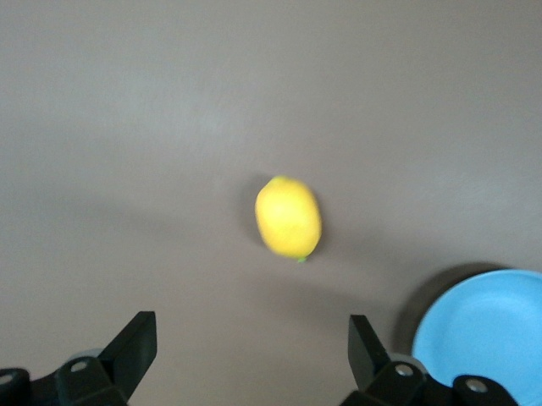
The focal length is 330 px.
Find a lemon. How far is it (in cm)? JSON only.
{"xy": [288, 216], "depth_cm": 31.9}
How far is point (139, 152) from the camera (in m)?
0.375
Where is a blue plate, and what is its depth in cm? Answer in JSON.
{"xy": [483, 330], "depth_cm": 36.7}
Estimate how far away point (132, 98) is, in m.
0.370
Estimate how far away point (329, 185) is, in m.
0.369
